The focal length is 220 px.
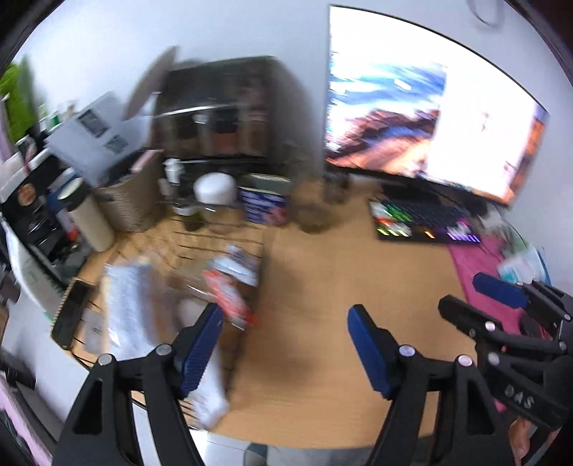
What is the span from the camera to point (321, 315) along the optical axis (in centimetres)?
31.3

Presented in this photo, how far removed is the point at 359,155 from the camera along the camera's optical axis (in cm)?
37.5

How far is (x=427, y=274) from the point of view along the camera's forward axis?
1.166 feet

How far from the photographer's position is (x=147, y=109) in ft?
1.46

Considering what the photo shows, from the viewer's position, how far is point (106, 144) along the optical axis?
13.49 inches

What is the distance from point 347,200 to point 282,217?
0.610ft

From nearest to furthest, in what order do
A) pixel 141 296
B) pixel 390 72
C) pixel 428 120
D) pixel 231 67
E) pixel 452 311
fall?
pixel 452 311, pixel 141 296, pixel 390 72, pixel 428 120, pixel 231 67

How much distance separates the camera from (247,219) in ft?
1.46

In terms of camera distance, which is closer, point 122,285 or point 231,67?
point 122,285

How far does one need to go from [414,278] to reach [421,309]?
0.212ft

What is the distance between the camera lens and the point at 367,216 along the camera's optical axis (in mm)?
467

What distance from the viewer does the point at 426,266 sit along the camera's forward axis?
0.37 metres

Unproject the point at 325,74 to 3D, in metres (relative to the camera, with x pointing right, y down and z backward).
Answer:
(0.094, -0.382, -0.382)

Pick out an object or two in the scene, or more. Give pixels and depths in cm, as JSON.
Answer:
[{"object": "bench", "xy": [322, 272], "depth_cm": 36.5}, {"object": "scattered packets", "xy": [229, 283], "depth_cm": 23.4}]

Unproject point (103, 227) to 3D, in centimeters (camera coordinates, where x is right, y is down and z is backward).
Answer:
(-40.6, -3.7, -37.2)

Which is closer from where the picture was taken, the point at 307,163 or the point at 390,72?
the point at 390,72

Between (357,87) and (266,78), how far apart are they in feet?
0.61

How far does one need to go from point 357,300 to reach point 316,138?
398 mm
